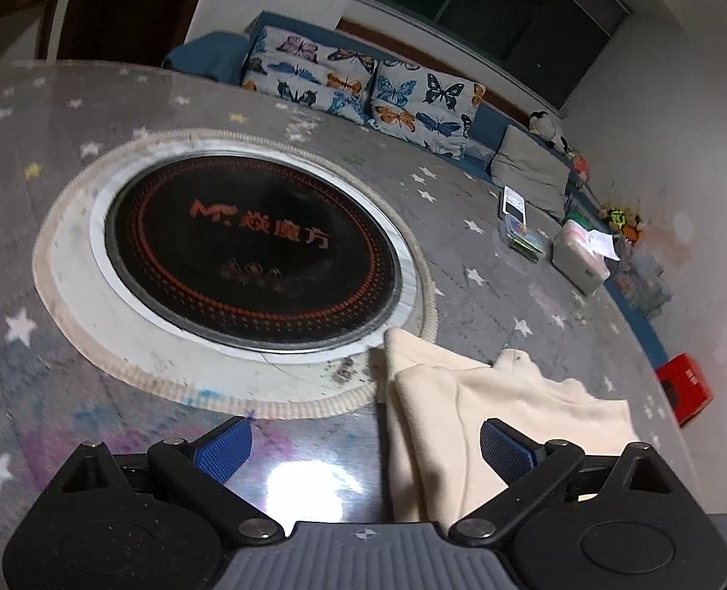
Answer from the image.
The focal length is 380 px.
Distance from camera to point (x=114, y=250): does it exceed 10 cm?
Yes.
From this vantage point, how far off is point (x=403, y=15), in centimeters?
Approx. 199 cm.
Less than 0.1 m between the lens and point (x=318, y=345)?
No.
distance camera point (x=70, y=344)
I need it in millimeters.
Approx. 147 mm.
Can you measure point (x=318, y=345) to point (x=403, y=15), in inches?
Approx. 104 in.
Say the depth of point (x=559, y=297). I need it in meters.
Approx. 0.45 m.
